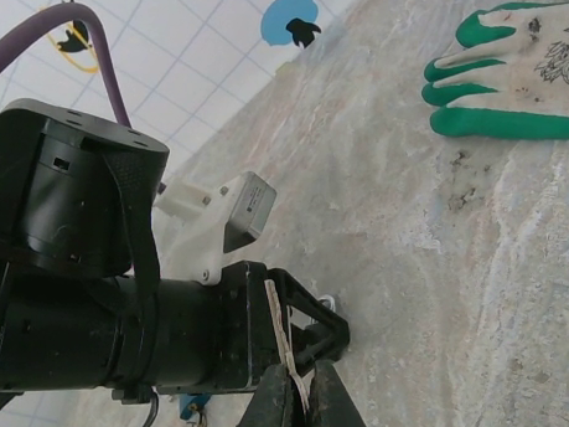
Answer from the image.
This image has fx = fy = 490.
### Give me the depth of the glove at pixel (559, 63).
A) 0.15 m
B) 0.26 m
B) 0.26 m

### Does the spot at (161, 152) appear closer to the camera than the spot at (464, 299) in this picture?
A) No
B) Yes
B) Yes

### Could you check which is nearer to the camera, the spot at (244, 257) or the spot at (401, 371)?
A) the spot at (401, 371)
B) the spot at (244, 257)
A) the spot at (401, 371)

### distance from camera to the spot at (243, 354)?
A) 1.00 m
B) 0.24 m
C) 0.49 m
B) 0.24 m

### Estimate, in the real 3D scene, the distance from the spot at (161, 152) to the spot at (401, 371).
A) 0.18 m
B) 0.35 m
A) 0.18 m

